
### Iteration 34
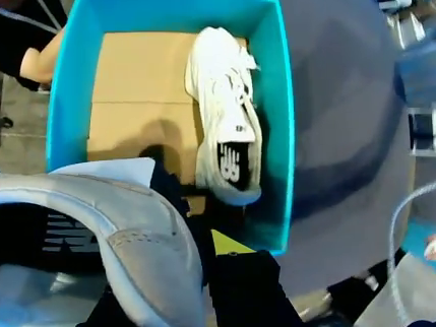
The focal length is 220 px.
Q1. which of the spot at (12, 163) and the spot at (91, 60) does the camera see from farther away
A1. Of the spot at (12, 163) and the spot at (91, 60), the one farther from the camera is the spot at (12, 163).

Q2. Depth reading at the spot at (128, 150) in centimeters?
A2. The spot at (128, 150) appears at a camera distance of 34.0 cm.

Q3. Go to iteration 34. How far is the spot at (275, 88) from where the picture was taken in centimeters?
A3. The estimated depth of the spot at (275, 88) from the camera is 28.4 cm.


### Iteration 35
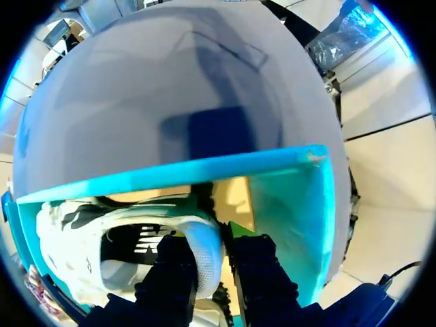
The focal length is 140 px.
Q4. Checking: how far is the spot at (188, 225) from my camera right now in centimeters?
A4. Looking through the camera, the spot at (188, 225) is about 8.0 cm away.

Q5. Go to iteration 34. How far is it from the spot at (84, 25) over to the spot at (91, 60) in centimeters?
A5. The spot at (84, 25) and the spot at (91, 60) sit about 7.3 cm from each other.


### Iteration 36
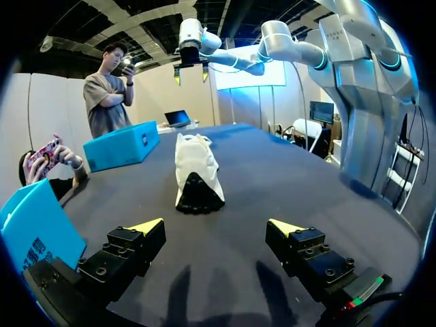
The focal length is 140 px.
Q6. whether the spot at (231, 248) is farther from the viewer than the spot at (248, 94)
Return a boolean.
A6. false

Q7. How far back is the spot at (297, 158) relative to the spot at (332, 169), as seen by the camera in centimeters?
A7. The distance from the camera to the spot at (297, 158) minus the distance to the spot at (332, 169) comes out to 9.9 cm.


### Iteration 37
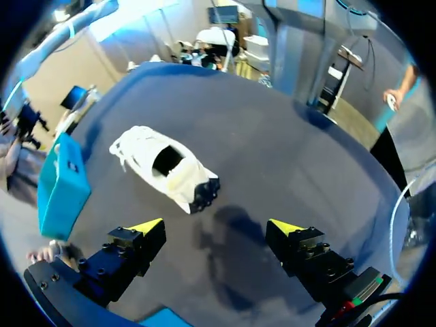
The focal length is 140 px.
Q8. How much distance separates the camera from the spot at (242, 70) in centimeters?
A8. Looking through the camera, the spot at (242, 70) is about 175.7 cm away.


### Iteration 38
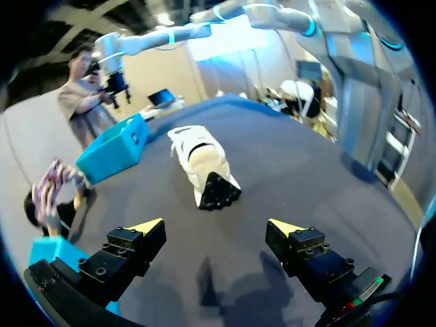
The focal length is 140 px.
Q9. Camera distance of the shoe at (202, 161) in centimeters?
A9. From the lens, the shoe at (202, 161) is about 22.6 cm away.

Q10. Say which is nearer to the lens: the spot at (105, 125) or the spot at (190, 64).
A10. Between the spot at (105, 125) and the spot at (190, 64), the one more in the foreground is the spot at (105, 125).

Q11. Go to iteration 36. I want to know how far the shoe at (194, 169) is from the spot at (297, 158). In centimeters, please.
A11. Straight-line distance, the shoe at (194, 169) to the spot at (297, 158): 36.2 cm.

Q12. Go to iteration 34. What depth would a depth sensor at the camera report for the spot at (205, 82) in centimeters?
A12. The photo places the spot at (205, 82) at a depth of 28.8 cm.

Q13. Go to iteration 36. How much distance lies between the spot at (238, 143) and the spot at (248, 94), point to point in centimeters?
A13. A string stretched from the spot at (238, 143) to the spot at (248, 94) would measure 192.1 cm.

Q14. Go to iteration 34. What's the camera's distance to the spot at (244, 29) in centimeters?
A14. From the lens, the spot at (244, 29) is about 34.2 cm away.

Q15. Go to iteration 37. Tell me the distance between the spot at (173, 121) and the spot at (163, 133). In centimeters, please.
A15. The spot at (173, 121) and the spot at (163, 133) sit about 4.9 cm from each other.

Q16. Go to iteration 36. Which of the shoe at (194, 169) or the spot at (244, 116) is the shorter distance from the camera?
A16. Looking at the shoe at (194, 169) and the spot at (244, 116), what sits nearer the lens is the shoe at (194, 169).

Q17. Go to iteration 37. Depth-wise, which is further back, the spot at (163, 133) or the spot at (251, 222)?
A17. Between the spot at (163, 133) and the spot at (251, 222), the one lying at greater depth is the spot at (163, 133).

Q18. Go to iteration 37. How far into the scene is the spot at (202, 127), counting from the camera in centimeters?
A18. The depth of the spot at (202, 127) is 35.8 cm.

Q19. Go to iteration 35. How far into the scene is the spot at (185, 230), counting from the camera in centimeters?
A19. The depth of the spot at (185, 230) is 7.8 cm.

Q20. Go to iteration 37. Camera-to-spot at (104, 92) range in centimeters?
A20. The spot at (104, 92) sits 146.2 cm from the camera.

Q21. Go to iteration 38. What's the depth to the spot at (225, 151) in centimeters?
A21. Along the camera's viewing axis, the spot at (225, 151) is 42.3 cm out.

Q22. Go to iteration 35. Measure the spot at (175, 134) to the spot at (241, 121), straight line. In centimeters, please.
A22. From the spot at (175, 134) to the spot at (241, 121) it is 9.7 cm.

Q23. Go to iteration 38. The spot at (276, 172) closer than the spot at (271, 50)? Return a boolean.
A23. true

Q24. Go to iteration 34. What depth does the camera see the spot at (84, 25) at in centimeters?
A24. The z-distance from the camera to the spot at (84, 25) is 22.1 cm.

